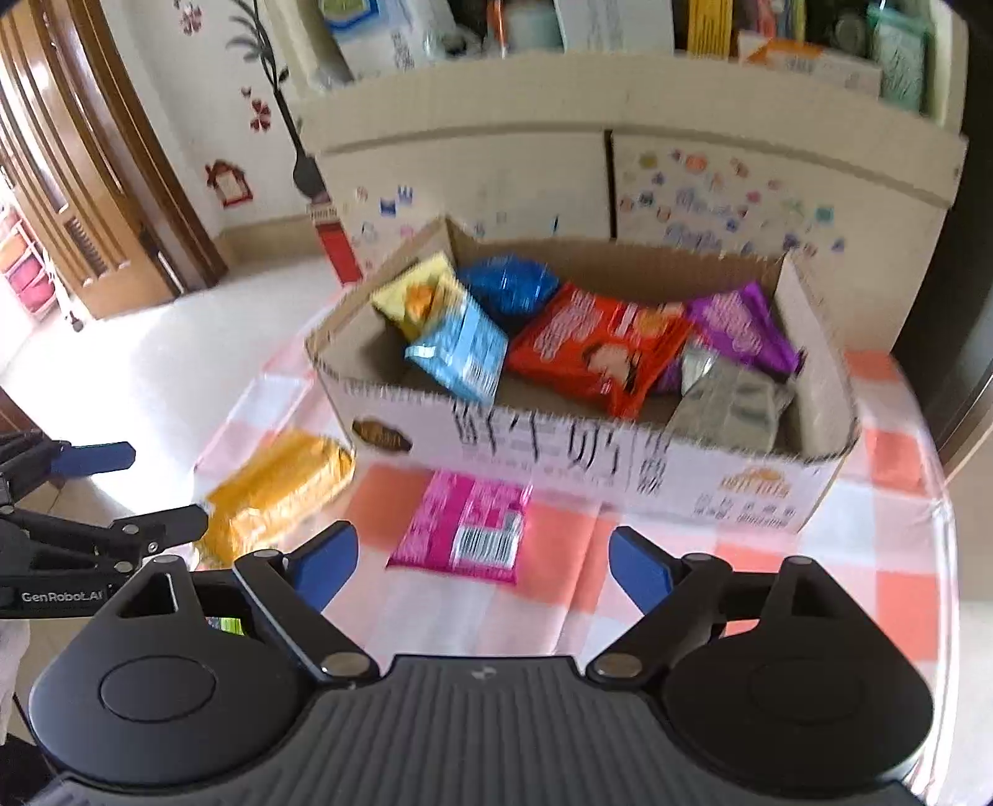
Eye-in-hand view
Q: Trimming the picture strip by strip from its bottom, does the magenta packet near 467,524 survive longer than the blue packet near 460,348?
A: No
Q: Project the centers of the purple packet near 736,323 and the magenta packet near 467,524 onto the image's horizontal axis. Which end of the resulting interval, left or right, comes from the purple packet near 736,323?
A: Right
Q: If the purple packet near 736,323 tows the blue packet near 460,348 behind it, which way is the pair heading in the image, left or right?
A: Right
